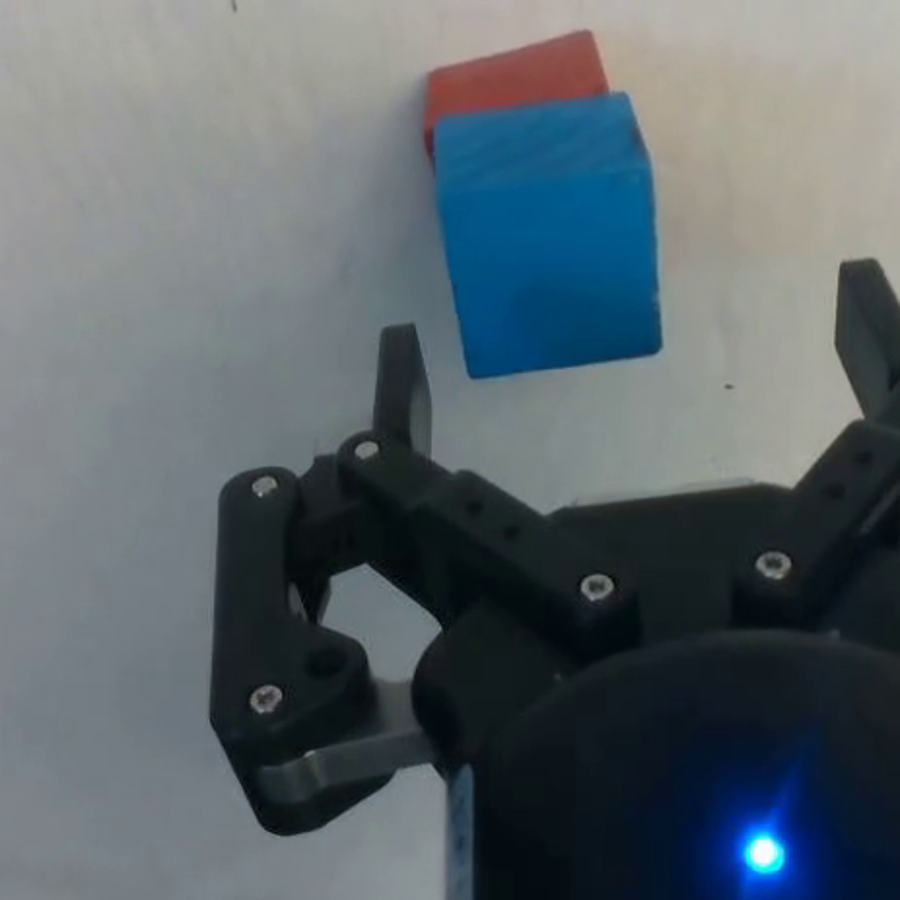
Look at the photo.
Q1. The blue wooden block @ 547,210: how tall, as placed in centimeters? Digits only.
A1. 9.8

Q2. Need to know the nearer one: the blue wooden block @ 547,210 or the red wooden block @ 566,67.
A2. blue wooden block

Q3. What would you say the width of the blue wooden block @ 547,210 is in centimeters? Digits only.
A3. 4.8

